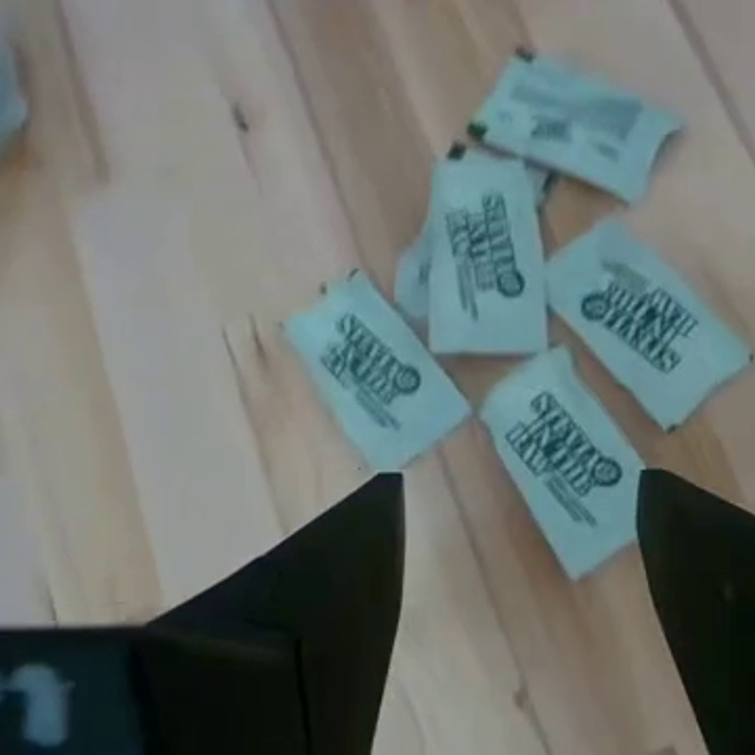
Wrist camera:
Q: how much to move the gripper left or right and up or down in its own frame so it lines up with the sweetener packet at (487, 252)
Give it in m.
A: Go 0.004 m to the left and 0.022 m up.
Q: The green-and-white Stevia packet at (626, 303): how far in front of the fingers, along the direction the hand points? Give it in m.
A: About 0.099 m.
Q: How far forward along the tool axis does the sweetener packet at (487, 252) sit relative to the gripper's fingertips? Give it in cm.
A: 11.0 cm or so.
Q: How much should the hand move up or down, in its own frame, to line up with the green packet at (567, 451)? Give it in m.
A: In the end effector's frame, the vertical correction needed to align with the green packet at (567, 451) is 0.029 m down.
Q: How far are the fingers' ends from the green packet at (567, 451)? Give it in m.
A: Roughly 0.087 m.
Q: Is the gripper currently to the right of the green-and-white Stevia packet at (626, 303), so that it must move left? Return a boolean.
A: false
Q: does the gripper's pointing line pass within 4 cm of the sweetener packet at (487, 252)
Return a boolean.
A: true
